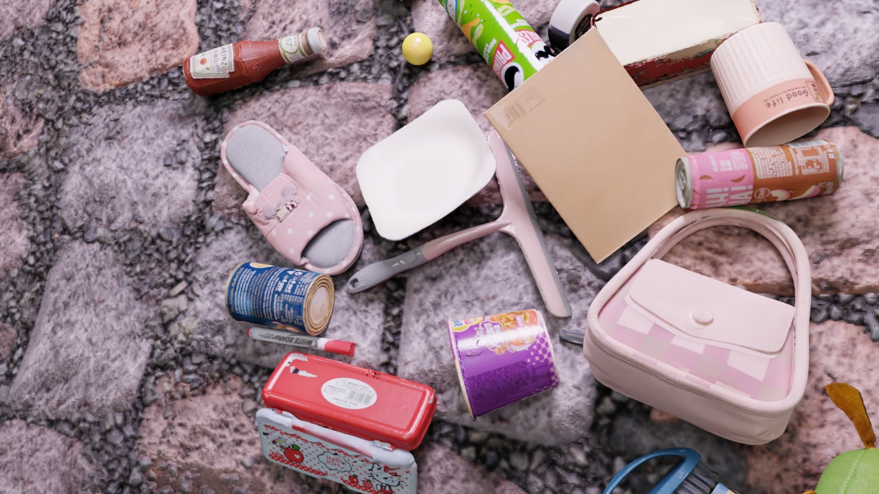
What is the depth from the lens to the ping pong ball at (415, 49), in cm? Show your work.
Edge pixels: (417, 32), (417, 65)
Real span across the line of sight ≈ 4.4 cm
Apparent span = 65 − 32 = 33 px
Focal length ≈ 630 px
Distance = focal length × real span ÷ apparent span = 630 × 4.4 ÷ 33 = 84.0 cm
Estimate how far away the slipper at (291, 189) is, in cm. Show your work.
Edge pixels: (223, 141), (355, 259)
Real span across the line of sight ≈ 22.9 cm
Apparent span = √((355 − 223)² + (259 − 141)²) = 177 px
Distance = focal length × real span ÷ apparent span = 630 × 22.9 ÷ 177 = 81.5 cm
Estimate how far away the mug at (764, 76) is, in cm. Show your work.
Edge pixels: (747, 28), (797, 138)
Real span across the line of sight ≈ 12.8 cm
Apparent span = √((797 − 747)² + (138 − 28)²) = 121 px
Distance = focal length × real span ÷ apparent span = 630 × 12.8 ÷ 121 = 66.6 cm
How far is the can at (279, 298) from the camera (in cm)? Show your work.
Edge pixels: (225, 286), (332, 307)
Real span across the line of sight ≈ 13.2 cm
Apparent span = √((332 − 225)² + (307 − 286)²) = 109 px
Distance = focal length × real span ÷ apparent span = 630 × 13.2 ÷ 109 = 76.3 cm
